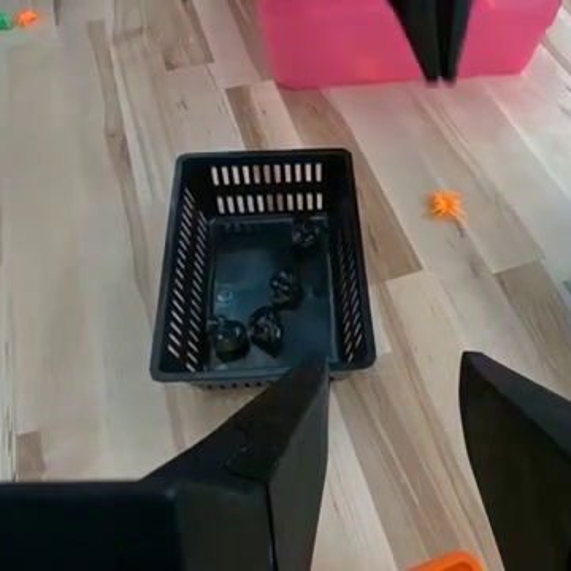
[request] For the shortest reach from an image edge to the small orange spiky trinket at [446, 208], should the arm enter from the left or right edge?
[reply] Right
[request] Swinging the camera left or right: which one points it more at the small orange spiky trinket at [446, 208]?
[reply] Right
